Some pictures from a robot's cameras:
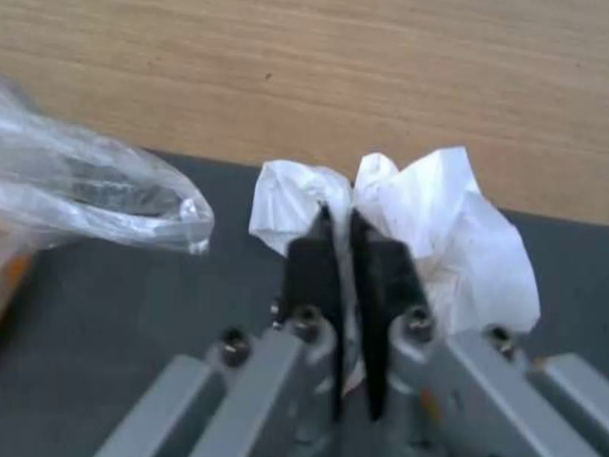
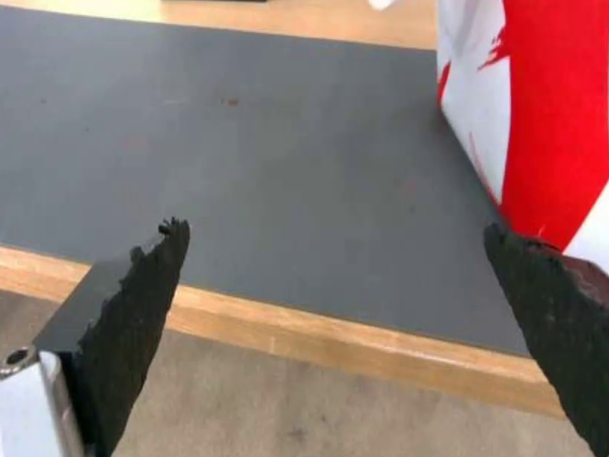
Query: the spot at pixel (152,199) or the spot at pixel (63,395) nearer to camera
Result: The spot at pixel (63,395), it seems.
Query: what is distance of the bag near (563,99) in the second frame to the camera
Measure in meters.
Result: It's 0.19 meters away.
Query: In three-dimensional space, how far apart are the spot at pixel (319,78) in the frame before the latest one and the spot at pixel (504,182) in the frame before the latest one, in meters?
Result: Best guess: 0.10 meters.
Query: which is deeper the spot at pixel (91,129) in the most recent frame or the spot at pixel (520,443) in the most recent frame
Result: That would be the spot at pixel (520,443) in the most recent frame.
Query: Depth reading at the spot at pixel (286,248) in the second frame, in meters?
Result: Depth: 0.26 meters.
